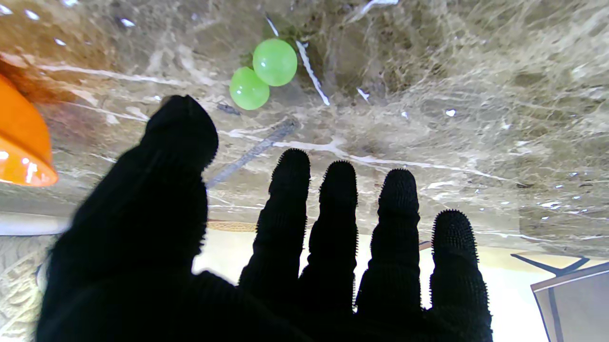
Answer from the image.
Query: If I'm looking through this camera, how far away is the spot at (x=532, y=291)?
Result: approx. 0.396 m
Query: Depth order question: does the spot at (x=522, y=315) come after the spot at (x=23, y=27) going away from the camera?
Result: yes
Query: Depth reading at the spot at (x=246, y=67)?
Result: approx. 0.130 m
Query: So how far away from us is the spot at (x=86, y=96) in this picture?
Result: approx. 0.171 m
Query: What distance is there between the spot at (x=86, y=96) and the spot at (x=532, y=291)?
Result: approx. 0.591 m
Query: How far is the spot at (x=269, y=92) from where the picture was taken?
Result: approx. 0.136 m
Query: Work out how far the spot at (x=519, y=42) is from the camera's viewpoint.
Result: approx. 0.103 m
